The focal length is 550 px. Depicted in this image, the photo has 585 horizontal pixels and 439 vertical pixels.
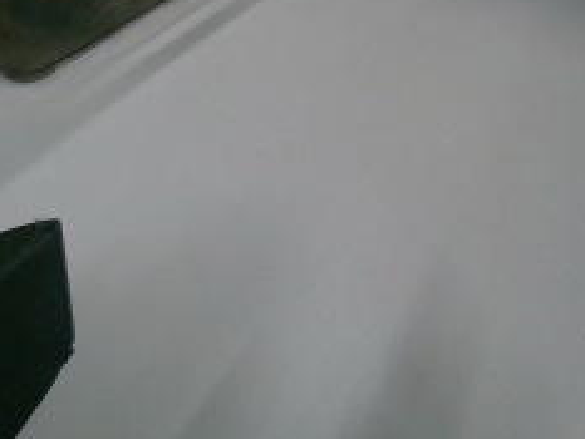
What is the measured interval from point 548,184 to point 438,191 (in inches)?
1.77

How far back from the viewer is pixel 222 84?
0.720 ft

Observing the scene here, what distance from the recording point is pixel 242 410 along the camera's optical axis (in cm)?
13.5

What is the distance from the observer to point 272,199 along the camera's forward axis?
0.182m

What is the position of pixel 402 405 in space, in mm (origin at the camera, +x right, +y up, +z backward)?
(28, -48, -141)

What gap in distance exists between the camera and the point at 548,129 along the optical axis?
0.226m

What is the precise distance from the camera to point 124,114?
202 mm

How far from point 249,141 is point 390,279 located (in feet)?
0.239

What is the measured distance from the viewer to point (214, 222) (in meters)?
0.173

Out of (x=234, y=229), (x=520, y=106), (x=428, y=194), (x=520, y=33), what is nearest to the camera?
(x=234, y=229)

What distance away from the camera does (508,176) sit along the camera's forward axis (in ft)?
0.668

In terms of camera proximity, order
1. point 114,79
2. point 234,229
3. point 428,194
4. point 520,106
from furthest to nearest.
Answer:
point 520,106 > point 114,79 > point 428,194 > point 234,229

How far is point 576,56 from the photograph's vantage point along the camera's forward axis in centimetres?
26.7

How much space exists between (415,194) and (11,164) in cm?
13.7

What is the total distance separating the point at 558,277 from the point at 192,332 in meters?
0.116

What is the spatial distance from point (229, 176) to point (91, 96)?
6.7 centimetres

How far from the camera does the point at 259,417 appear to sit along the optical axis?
135 millimetres

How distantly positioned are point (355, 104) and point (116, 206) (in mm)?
104

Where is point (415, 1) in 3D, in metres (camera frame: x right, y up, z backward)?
(0.065, 0.116, -0.286)

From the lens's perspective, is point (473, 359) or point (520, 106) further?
point (520, 106)

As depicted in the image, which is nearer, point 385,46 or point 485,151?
point 485,151

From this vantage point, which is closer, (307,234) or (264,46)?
(307,234)

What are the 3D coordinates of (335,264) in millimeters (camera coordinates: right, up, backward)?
(13, -14, -168)
